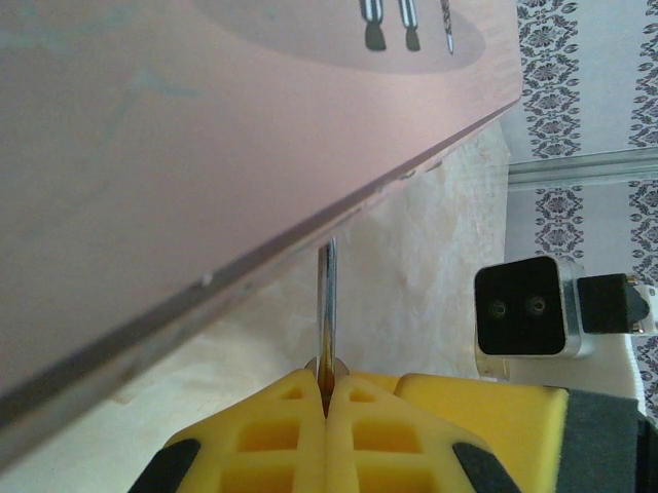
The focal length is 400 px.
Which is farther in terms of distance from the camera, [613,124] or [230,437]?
[613,124]

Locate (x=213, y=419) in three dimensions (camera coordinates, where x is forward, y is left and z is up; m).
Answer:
(0.070, 0.019, -0.030)

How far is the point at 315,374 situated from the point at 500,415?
4.3cm

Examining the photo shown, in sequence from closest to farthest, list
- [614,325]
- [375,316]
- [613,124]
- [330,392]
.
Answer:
[330,392] < [614,325] < [375,316] < [613,124]

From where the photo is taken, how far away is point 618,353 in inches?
5.90

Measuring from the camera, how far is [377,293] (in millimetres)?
248

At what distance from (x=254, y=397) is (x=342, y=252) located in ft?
0.454

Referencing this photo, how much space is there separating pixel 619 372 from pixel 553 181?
0.670m

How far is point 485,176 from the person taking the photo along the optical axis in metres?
0.524

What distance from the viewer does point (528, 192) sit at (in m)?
0.747

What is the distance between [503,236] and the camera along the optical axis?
0.633 meters

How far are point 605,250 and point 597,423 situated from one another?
0.665 metres

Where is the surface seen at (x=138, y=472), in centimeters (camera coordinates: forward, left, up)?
(11.4, 5.3, -6.5)

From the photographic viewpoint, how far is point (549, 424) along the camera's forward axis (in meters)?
0.088

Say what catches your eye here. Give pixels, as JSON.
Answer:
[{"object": "silvery strip", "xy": [326, 298]}]

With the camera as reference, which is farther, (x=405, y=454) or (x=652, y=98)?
(x=652, y=98)

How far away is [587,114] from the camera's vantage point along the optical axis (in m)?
0.598

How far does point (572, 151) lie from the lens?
682 millimetres
